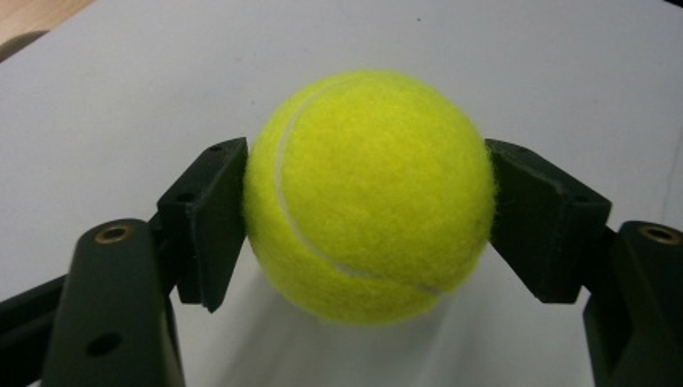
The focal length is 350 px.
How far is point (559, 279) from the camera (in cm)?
8.2
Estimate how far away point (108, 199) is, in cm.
14.2
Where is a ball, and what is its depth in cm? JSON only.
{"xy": [371, 194], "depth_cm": 8.2}
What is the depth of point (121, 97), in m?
0.16
